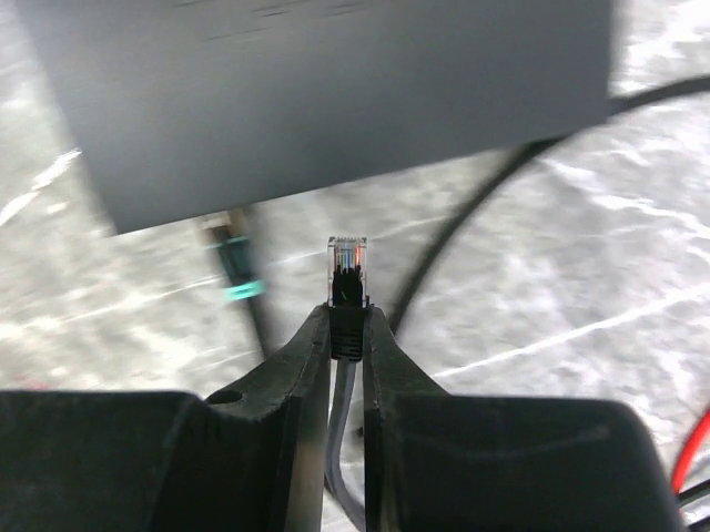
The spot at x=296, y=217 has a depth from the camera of 0.159 m.
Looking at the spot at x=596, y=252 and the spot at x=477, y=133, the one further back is the spot at x=596, y=252.
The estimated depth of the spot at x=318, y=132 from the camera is 0.124 m.
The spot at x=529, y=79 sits 0.127 m from the camera.
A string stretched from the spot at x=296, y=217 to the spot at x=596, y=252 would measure 0.127 m.
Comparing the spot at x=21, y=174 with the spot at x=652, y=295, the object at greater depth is the spot at x=652, y=295.
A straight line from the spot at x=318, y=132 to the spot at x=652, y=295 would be 0.174 m long.
